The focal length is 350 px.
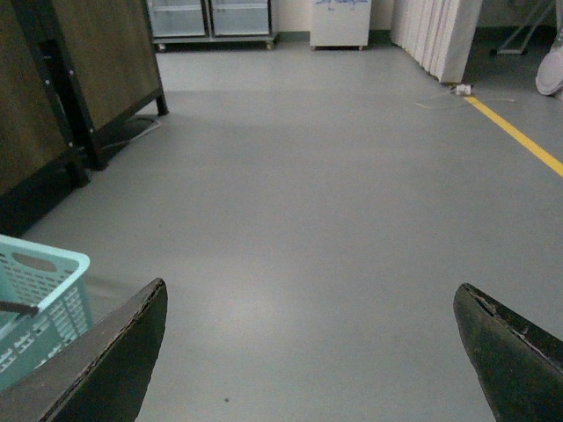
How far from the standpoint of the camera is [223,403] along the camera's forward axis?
58.3 centimetres

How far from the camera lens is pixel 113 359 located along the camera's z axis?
71mm

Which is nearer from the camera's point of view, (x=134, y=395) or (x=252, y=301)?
(x=134, y=395)

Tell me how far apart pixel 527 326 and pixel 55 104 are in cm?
129.7

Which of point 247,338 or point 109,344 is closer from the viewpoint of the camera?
point 109,344

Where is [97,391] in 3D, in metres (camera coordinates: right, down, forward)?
(-0.036, 0.034, 0.067)

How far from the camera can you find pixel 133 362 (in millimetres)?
79

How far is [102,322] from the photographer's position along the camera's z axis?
0.248ft

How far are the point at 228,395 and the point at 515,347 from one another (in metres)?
0.60

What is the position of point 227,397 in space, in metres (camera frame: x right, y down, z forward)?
(-0.092, 0.309, 0.589)

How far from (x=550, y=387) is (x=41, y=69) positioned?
1293 millimetres

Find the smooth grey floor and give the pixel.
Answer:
(308, 176)

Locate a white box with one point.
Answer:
(340, 21)

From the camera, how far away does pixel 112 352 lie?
0.233ft

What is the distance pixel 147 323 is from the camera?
0.276 feet

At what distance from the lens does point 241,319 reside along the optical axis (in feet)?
2.38

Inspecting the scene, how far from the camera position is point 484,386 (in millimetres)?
87

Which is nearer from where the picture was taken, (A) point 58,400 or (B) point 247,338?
(A) point 58,400
